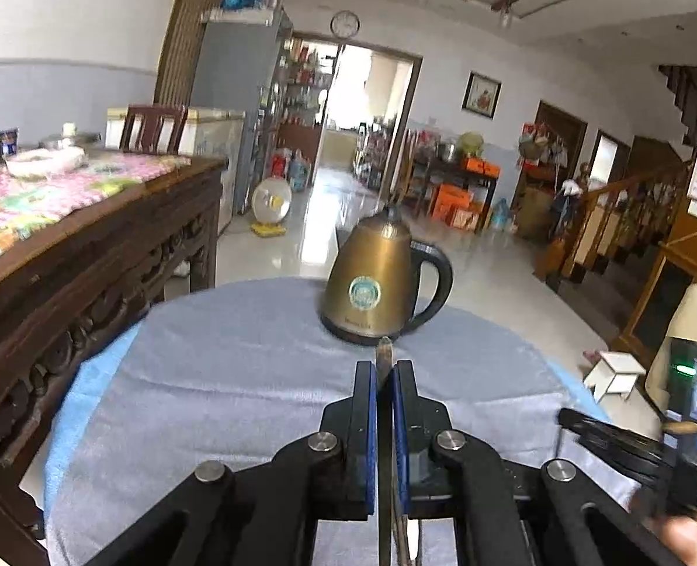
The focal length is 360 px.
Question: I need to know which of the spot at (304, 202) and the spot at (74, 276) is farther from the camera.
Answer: the spot at (304, 202)

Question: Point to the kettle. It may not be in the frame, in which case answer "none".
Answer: (379, 281)

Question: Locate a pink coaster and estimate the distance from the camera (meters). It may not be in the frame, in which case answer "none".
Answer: none

